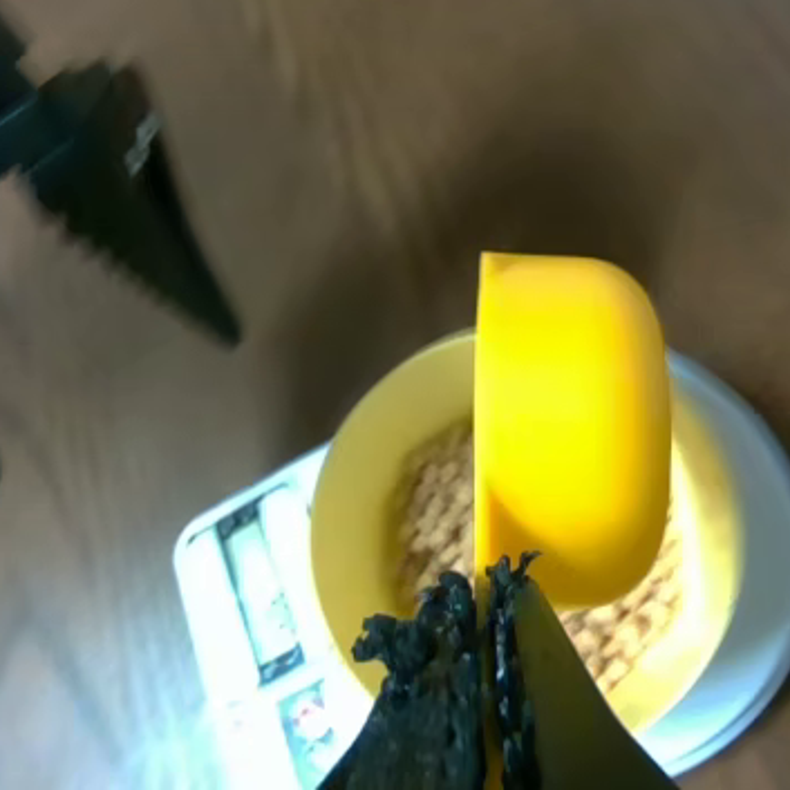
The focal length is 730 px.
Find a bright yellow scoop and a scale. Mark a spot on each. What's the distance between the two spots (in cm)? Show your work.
Bright yellow scoop: at (569, 368), depth ≈ 11.5 cm
Scale: at (285, 701), depth ≈ 25.9 cm
Difference across the image ≈ 14.1 cm
Depth difference = 25.9 - 11.5 = 14.4 cm
Distance = √(difference across the image² + depth difference²) = √(14.1² + 14.4²) = 20.2 cm
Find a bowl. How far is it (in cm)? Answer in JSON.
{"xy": [415, 401], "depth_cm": 22.6}
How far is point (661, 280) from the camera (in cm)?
30.1
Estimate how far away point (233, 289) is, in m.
0.352
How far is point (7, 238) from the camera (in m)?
0.404
